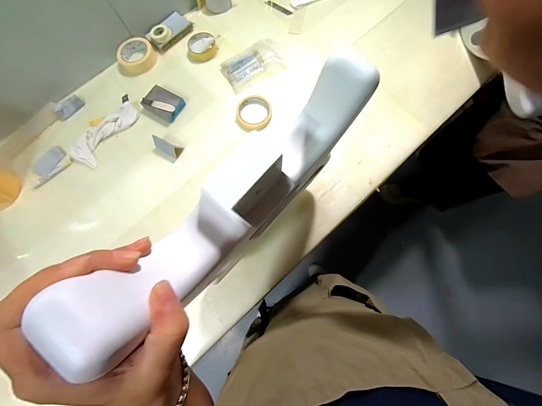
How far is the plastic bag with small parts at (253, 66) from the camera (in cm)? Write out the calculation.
Edge pixels: (224, 78), (277, 50)
Physical size ≈ 16.4 cm
Size in pixels = sqrt((277 - 224)^2 + (78 - 50)^2) = 60 px
Focal length ≈ 240 px
Distance = focal length * physical size / size in pixels = 240 * 16.4 / 60 = 65.6 cm
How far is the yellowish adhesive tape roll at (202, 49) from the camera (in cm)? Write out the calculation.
Edge pixels: (203, 31), (203, 62)
Physical size ≈ 8.9 cm
Size in pixels = 62 - 31 = 31 px
Distance = focal length * physical size / size in pixels = 240 * 8.9 / 31 = 68.9 cm
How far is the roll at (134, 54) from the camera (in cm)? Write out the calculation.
Edge pixels: (119, 65), (152, 47)
Physical size ≈ 10.8 cm
Size in pixels = sqrt((152 - 119)^2 + (65 - 47)^2) = 38 px
Distance = focal length * physical size / size in pixels = 240 * 10.8 / 38 = 68.2 cm
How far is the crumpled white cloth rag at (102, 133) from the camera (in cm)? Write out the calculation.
Edge pixels: (130, 102), (77, 163)
Physical size ≈ 20.9 cm
Size in pixels = sqrt((130 - 77)^2 + (163 - 102)^2) = 81 px
Distance = focal length * physical size / size in pixels = 240 * 20.9 / 81 = 61.9 cm
